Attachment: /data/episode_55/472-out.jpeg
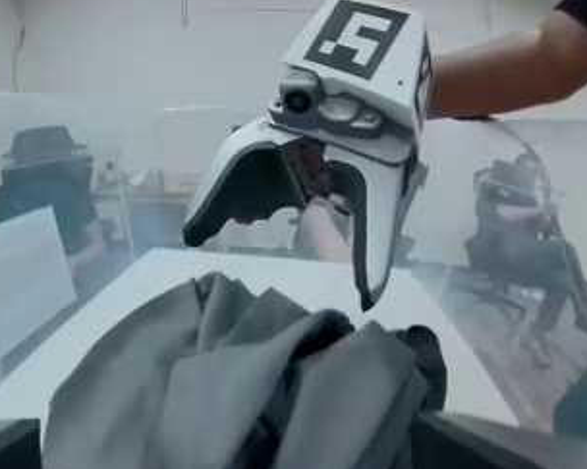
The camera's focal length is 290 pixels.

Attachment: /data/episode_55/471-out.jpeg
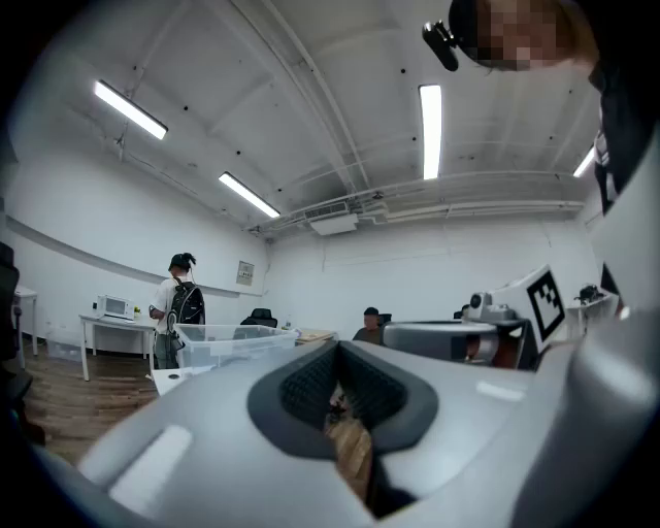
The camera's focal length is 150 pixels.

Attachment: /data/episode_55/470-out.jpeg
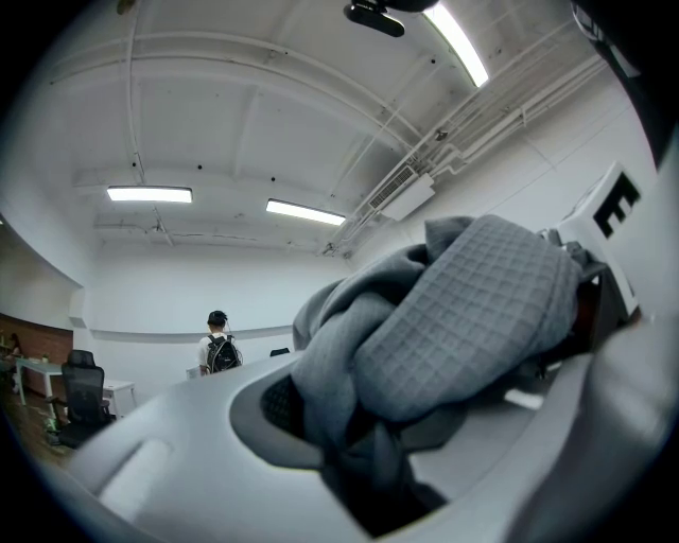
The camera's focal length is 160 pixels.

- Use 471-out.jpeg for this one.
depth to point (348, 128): 6 feet
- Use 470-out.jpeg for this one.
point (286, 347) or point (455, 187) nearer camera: point (455, 187)
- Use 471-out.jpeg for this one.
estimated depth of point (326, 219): 10 feet
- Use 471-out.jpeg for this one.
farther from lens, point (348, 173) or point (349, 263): point (349, 263)
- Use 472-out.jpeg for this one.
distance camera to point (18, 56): 6 feet
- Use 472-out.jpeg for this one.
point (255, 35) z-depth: 7 feet
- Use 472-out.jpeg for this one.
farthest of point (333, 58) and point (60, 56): point (60, 56)
